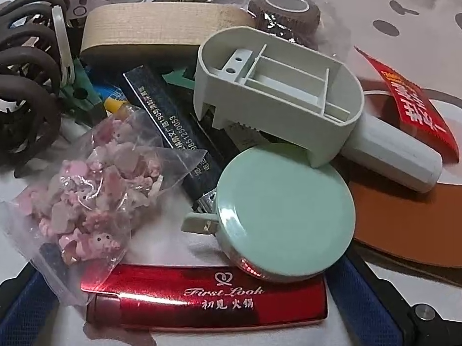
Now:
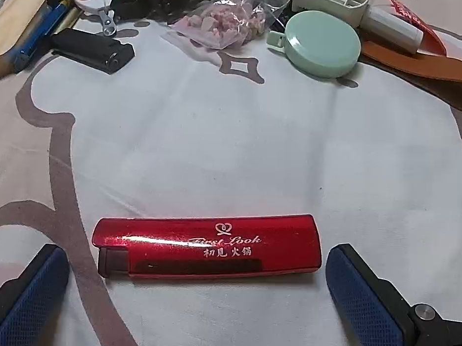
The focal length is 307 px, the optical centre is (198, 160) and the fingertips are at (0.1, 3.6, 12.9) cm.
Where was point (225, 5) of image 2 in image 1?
[85, 168]
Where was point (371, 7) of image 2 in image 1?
[364, 115]
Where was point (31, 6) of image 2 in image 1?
out of view
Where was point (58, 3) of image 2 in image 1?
out of view
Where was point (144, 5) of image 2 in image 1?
out of view
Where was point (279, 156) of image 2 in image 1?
out of view
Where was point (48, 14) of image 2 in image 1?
out of view
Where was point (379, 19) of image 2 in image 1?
[376, 138]
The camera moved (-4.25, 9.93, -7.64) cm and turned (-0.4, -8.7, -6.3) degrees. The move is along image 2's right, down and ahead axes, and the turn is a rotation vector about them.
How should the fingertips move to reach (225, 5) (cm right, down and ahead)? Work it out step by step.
In image 1: (85, 168)
Lens distortion: too large to triangulate
Depth by eye ≈ 18.2 cm
Right of the camera ≈ 1.8 cm
Down from the camera ≈ -10.1 cm
From the fingertips = (right, down, depth) − fingertips = (1.8, -10.1, 18.2) − (0.1, 3.6, 12.9) = (1.7, -13.7, 5.3) cm
Between the fingers? no
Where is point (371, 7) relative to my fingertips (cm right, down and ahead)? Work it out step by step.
In image 1: (364, 115)
Lens distortion: too large to triangulate
Depth by eye ≈ 16.4 cm
Right of the camera ≈ 11.7 cm
Down from the camera ≈ -10.4 cm
From the fingertips = (right, down, depth) − fingertips = (11.7, -10.4, 16.4) − (0.1, 3.6, 12.9) = (11.6, -14.0, 3.5) cm
Between the fingers? no
